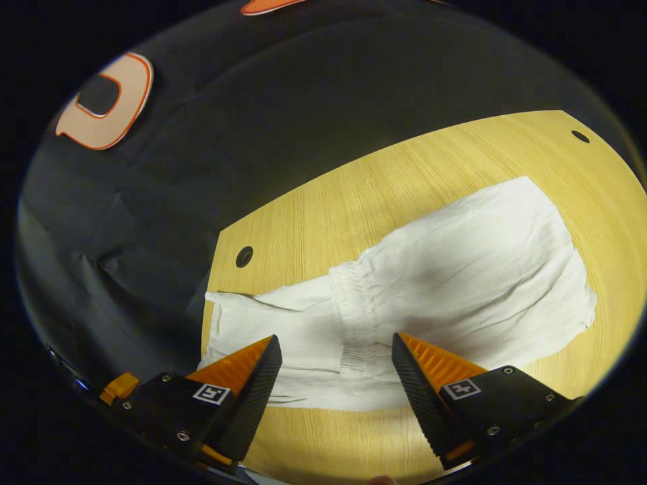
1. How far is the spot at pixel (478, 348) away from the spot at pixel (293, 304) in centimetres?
23.6 cm.
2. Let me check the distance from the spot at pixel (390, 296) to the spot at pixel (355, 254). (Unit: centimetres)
11.0 cm.
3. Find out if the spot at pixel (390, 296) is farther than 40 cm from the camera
No.
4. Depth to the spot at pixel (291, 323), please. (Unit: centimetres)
26.9 cm.
